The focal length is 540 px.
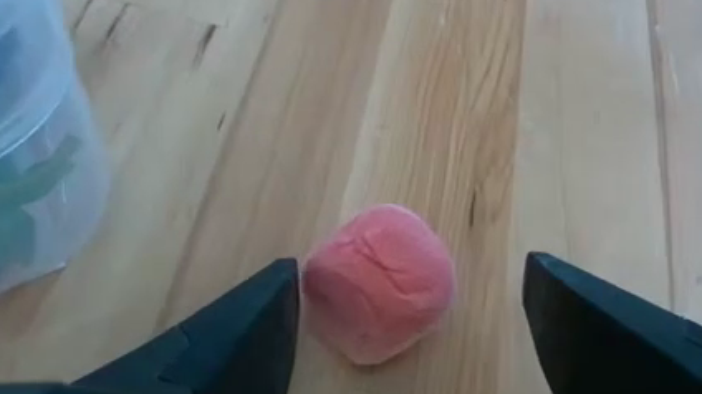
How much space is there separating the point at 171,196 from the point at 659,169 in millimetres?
136

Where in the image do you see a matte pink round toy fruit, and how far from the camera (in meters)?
(379, 280), 0.110 meters

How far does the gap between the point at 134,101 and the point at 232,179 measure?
0.036 meters

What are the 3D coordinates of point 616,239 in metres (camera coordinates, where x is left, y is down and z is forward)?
(-0.071, 0.011, 0.141)

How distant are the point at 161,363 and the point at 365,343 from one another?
0.055 meters

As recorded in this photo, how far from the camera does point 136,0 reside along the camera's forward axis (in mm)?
160

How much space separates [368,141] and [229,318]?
0.080 meters

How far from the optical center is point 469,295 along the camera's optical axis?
0.130 m

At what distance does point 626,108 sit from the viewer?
0.162 m

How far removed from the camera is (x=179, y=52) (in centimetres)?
15.3

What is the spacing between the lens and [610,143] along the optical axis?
0.155m

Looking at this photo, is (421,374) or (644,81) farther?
(644,81)

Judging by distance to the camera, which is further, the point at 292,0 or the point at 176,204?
the point at 292,0

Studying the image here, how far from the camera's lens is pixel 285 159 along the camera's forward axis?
0.463ft

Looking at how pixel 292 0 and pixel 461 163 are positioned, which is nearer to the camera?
pixel 461 163

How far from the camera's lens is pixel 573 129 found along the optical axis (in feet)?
0.513

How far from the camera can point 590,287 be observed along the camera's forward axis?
87 millimetres

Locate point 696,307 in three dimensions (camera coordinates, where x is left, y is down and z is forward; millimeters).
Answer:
(-88, 28, 135)
